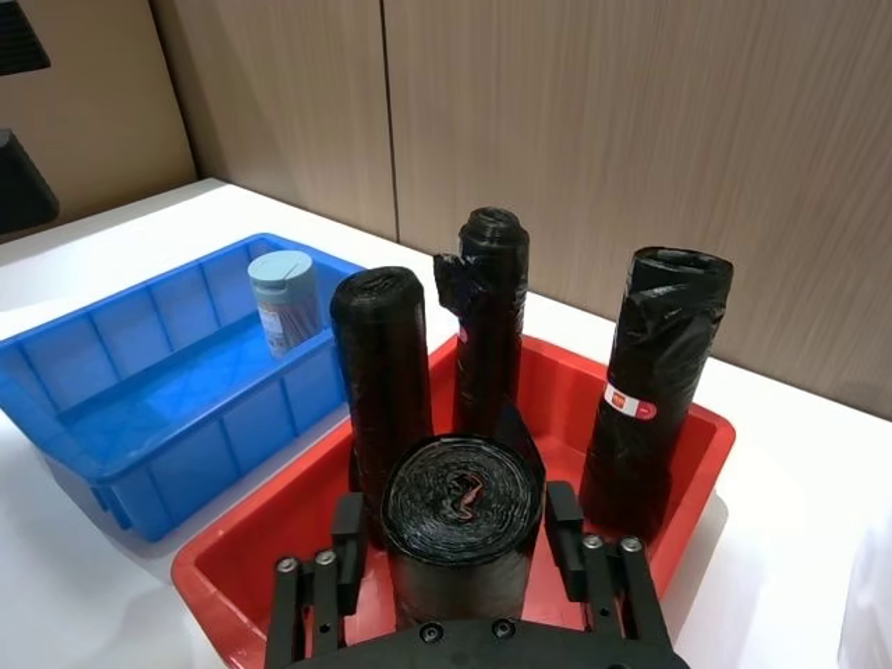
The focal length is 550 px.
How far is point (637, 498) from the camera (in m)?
0.298
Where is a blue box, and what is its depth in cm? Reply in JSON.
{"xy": [127, 404], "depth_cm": 41.1}
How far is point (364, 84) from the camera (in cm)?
54.8
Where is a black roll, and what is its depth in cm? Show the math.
Pixel: (460, 523)
Endpoints: (384, 533), (538, 518)
Size in pixels = √((538 - 384)² + (533 - 518)²) = 155 px
True size ≈ 4.4 cm
Distance = focal length · true size / size in pixels = 550 · 4.4 / 155 = 15.6 cm
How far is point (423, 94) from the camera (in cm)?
51.1
